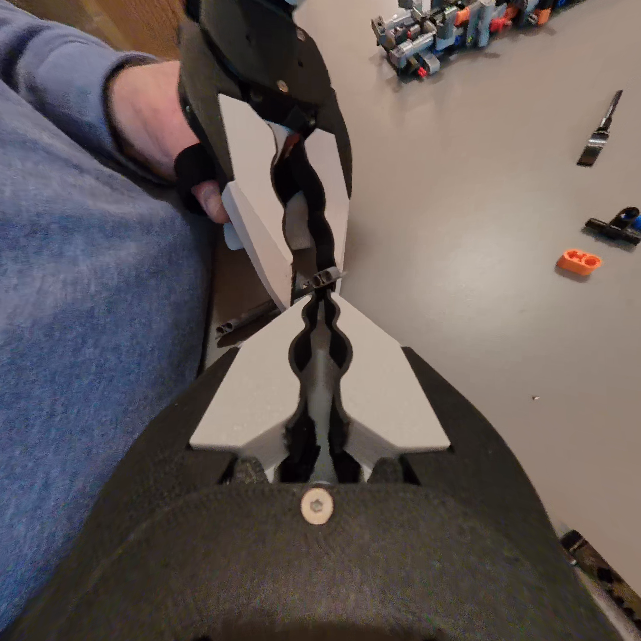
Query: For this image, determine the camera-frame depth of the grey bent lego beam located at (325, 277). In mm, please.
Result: ~144 mm
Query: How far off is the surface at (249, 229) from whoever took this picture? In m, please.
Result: ~0.125 m
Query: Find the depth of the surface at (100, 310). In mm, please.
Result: ~126 mm
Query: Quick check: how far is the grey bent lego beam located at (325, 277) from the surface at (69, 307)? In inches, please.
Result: ~4.6 in
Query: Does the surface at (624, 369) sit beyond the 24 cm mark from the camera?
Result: No
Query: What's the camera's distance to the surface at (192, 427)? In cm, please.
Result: ~6.7 cm
